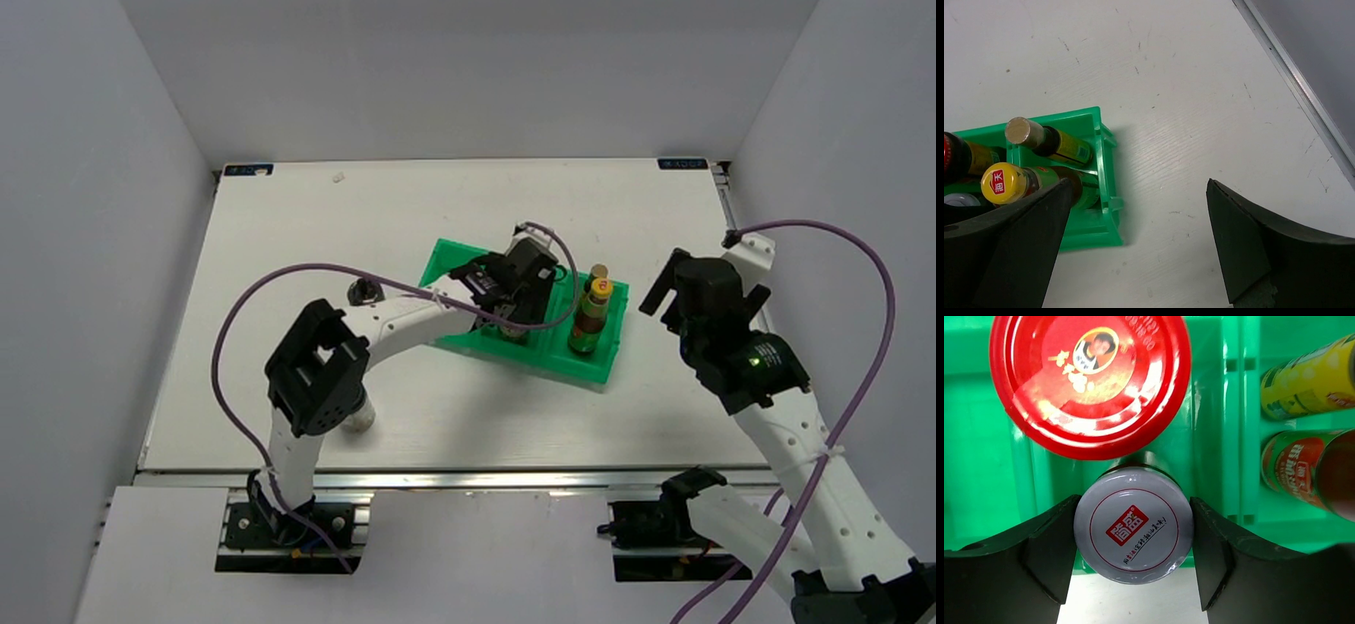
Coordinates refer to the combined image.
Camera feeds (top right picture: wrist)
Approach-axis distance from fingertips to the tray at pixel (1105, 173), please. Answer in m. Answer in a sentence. The forward distance from the fingertips along the approach axis to the tray at pixel (1105, 173) is 0.093 m.
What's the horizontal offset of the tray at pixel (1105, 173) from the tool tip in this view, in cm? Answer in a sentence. The lateral offset of the tray at pixel (1105, 173) from the gripper fingertips is 4.8 cm left.
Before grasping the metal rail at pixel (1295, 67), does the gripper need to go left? No
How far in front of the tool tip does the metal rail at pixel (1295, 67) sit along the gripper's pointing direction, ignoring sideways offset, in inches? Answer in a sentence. To be level with the metal rail at pixel (1295, 67), the gripper must still advance 10.7 in.
